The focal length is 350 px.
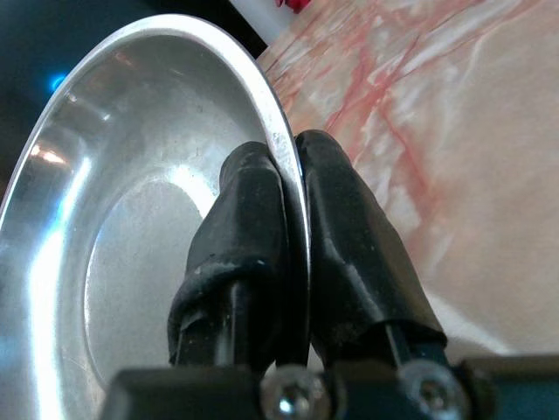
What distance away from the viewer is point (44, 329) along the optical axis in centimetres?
17.5

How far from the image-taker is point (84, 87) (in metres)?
0.162

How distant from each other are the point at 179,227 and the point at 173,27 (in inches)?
2.89

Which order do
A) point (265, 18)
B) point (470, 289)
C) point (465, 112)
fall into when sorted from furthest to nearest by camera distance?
point (265, 18), point (465, 112), point (470, 289)

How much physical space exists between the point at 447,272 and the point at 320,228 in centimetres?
12.7

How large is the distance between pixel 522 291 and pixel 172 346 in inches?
5.22

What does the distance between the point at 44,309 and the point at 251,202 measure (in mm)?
173

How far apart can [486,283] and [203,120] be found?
13.5 centimetres

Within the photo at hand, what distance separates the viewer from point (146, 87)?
0.151 m

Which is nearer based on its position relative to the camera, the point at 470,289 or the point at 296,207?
the point at 296,207

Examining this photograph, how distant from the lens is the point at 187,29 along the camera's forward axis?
11.1 cm

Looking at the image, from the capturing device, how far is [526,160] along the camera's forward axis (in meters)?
0.163

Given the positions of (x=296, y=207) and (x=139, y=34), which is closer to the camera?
(x=296, y=207)

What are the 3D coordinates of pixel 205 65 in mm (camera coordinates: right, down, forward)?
(-24, -47, 116)

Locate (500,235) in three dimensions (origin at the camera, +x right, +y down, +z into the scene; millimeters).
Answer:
(98, 13, 153)

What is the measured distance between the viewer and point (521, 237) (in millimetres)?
146

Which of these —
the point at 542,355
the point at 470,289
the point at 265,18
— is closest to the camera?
the point at 542,355

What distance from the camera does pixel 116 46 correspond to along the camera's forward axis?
0.140 m

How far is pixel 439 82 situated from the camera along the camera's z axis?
25.2 centimetres

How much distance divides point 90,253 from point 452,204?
0.190 m

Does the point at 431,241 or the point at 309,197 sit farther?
the point at 431,241

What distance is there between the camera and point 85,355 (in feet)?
0.545

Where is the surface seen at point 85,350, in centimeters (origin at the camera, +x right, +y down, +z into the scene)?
(-9.3, 7.0, 16.7)
